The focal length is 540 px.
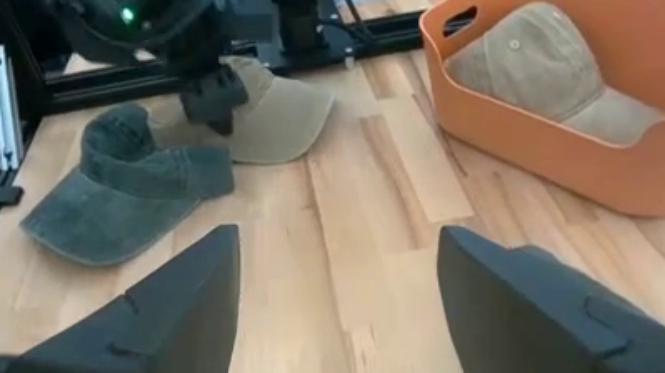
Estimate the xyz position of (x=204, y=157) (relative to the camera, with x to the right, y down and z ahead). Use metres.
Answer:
(-0.128, -0.029, 0.531)

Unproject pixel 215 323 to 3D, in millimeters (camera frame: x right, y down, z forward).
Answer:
(-18, 21, 83)

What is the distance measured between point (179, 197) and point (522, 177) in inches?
12.91

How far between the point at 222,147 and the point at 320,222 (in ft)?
0.430

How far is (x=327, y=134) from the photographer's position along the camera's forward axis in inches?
23.80

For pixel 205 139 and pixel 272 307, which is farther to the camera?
pixel 205 139

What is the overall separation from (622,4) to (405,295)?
0.356 m

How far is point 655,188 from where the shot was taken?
43.9 centimetres

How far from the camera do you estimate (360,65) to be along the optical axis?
70.9 centimetres

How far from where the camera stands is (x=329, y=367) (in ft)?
1.288

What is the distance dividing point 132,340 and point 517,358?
0.176ft

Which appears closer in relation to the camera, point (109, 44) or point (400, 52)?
point (109, 44)

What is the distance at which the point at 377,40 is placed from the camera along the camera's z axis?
72.3cm

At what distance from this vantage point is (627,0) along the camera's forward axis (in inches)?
20.69

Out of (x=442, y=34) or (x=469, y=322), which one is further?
(x=442, y=34)

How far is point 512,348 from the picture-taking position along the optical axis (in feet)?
0.268

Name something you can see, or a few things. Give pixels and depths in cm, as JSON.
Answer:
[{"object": "beige hat", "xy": [272, 112], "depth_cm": 57.8}]

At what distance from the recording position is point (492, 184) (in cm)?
51.9
